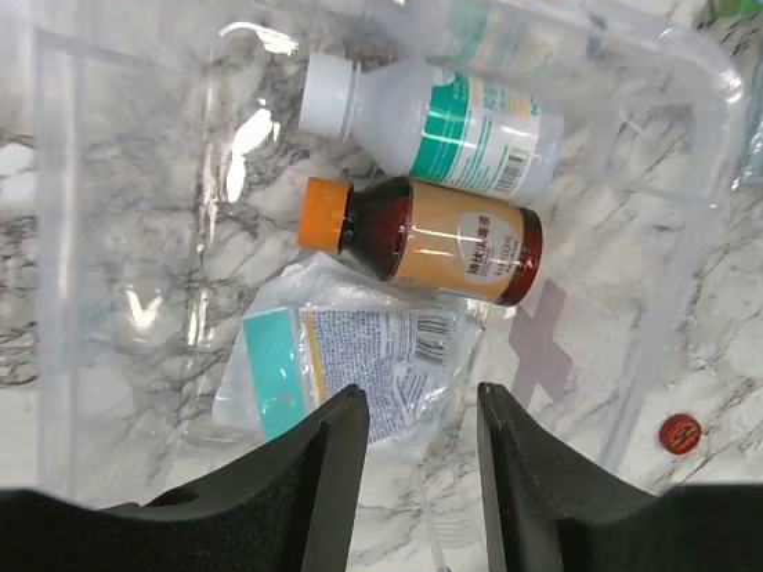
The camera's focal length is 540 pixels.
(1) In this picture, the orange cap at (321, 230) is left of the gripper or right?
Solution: left
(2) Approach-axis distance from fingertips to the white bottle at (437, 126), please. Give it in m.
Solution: 0.102 metres
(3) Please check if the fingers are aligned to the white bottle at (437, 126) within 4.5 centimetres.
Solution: yes
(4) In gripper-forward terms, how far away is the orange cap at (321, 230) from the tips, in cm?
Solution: 8.4 centimetres
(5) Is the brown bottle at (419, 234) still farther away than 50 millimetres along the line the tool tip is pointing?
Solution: yes
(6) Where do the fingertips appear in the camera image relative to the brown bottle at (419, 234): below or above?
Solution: below
